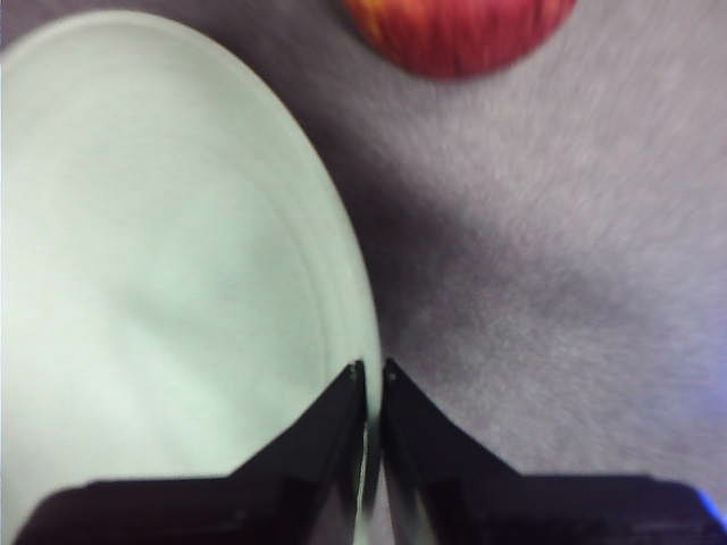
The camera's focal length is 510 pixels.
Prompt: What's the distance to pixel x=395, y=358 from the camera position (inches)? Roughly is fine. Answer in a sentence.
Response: Relative to the camera, pixel x=395, y=358 sits at a depth of 7 inches.

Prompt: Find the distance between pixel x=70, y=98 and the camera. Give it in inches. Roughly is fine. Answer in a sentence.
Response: Seen from the camera, pixel x=70, y=98 lies at a depth of 7 inches.

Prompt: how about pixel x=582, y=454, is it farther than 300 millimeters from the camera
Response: No.

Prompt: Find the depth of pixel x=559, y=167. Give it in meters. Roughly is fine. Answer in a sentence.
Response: From the viewpoint of this photo, pixel x=559, y=167 is 0.17 meters away.

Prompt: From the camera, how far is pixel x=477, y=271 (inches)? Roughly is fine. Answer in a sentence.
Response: Pixel x=477, y=271 lies at roughly 7 inches from the camera.

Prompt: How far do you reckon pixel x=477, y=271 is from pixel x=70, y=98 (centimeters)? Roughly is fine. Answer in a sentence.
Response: In the real scene, pixel x=477, y=271 and pixel x=70, y=98 are separated by 15 centimeters, point to point.

